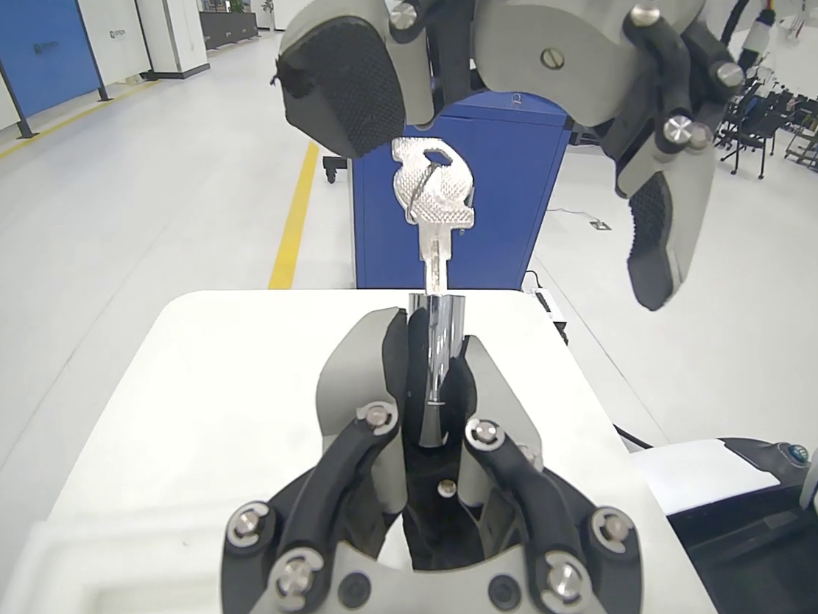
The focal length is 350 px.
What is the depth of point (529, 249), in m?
1.244
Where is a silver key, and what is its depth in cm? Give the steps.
Location: (434, 194)
Edge pixels: (431, 138), (438, 295)
Apparent span = sqrt((438 - 431)**2 + (295 - 138)**2) = 157 px
Actual span ~ 5.2 cm
Distance = focal length * actual span / apparent span = 350 * 5.2 / 157 = 11.6 cm
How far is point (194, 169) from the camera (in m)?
2.394
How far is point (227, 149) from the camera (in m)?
2.721
